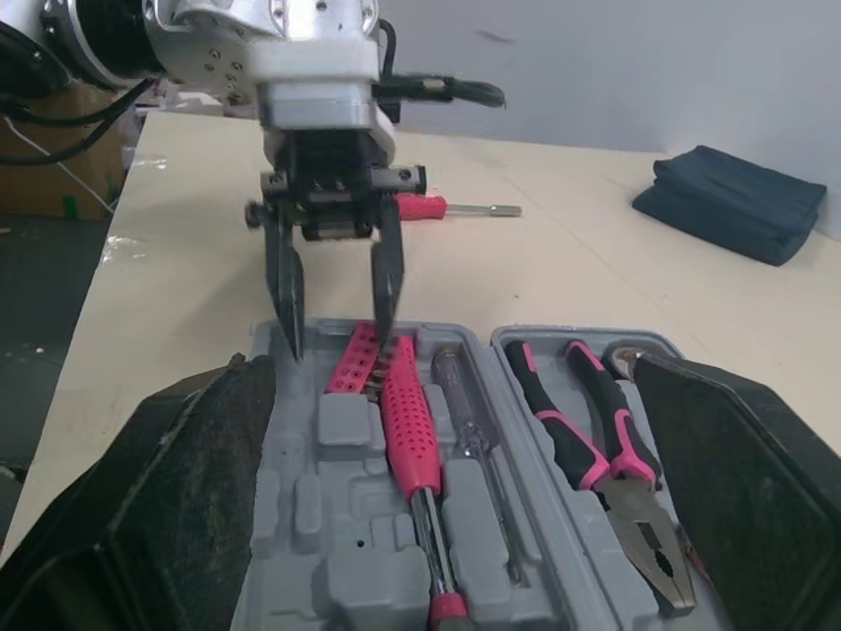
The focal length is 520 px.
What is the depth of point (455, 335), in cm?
29.2
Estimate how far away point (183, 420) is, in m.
0.066
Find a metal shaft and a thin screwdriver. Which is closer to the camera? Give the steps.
Metal shaft: pixel (427, 519), depth ≈ 19.5 cm
Thin screwdriver: pixel (427, 210), depth ≈ 47.0 cm
Depths: 19.5 < 47.0
Closer: metal shaft
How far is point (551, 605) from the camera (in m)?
0.174
